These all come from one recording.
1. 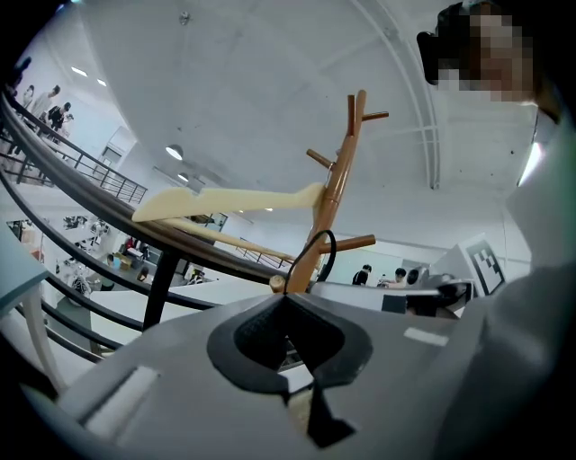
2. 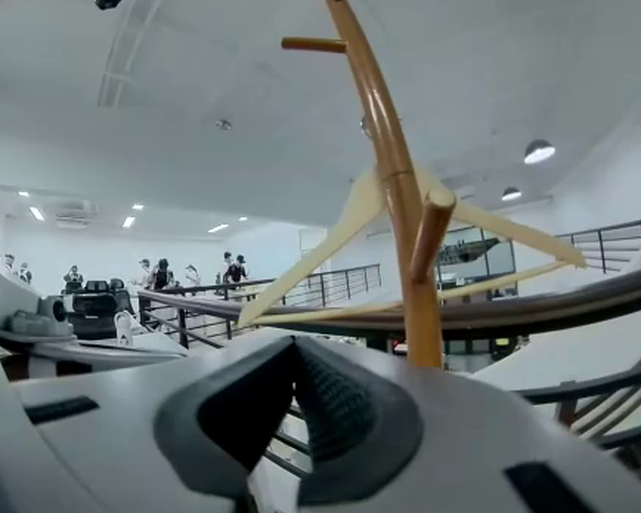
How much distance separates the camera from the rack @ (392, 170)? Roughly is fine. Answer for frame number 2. 0.2 meters.
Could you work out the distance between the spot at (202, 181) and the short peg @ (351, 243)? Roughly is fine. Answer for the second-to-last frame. 6.8 meters.
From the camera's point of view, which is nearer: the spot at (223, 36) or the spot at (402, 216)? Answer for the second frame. The spot at (402, 216).
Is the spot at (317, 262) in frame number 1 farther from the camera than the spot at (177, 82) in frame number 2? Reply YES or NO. NO.
